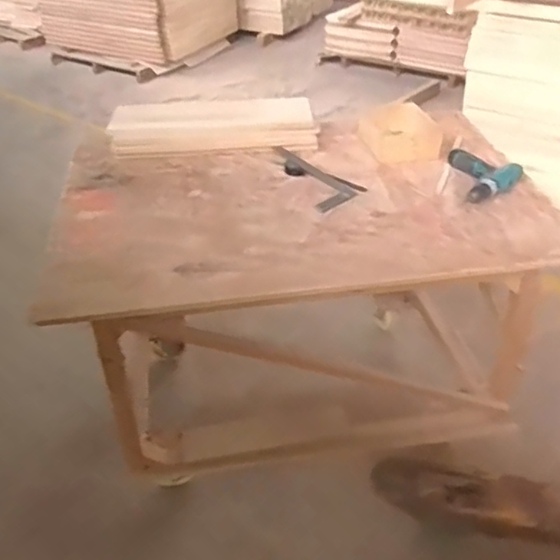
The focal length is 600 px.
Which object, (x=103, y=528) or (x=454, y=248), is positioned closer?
(x=454, y=248)

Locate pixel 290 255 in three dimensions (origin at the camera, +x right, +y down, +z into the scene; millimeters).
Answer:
(22, -57, 1359)

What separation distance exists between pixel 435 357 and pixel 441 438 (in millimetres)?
588

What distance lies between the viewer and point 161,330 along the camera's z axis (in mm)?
1310

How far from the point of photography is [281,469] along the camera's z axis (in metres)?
1.732

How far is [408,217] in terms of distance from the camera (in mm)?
1454

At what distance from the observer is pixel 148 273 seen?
1.337m

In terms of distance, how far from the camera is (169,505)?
1.807m

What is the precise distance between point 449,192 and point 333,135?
49.7 cm

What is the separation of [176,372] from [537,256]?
1.313 m

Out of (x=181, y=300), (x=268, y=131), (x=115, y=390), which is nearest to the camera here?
(x=181, y=300)

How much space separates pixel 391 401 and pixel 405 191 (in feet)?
2.041

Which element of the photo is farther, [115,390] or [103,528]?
[103,528]

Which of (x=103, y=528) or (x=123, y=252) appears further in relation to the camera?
(x=103, y=528)

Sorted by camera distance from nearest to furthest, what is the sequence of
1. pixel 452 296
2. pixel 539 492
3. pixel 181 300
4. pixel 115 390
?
pixel 181 300 < pixel 115 390 < pixel 539 492 < pixel 452 296

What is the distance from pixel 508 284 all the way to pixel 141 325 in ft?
2.704

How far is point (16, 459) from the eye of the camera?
2.001m

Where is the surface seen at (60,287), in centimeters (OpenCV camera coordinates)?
(-47.8, 1.5, 130.6)

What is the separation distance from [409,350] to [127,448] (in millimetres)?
1159

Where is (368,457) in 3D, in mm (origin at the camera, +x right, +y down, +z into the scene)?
(244, 490, 1725)

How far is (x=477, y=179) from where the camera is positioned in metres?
1.547

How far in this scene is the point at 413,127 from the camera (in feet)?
5.818

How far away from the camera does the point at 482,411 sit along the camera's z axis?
1.720 m
